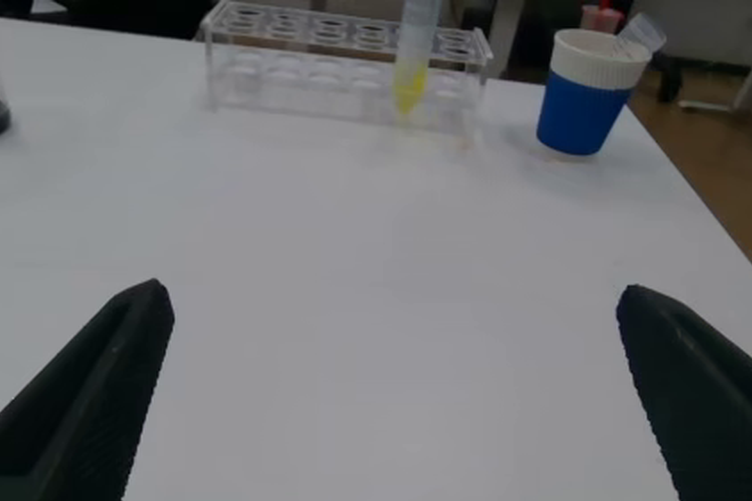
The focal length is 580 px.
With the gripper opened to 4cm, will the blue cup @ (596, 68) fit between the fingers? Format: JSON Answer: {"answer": false}
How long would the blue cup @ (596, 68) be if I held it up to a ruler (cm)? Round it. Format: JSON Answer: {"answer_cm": 10}
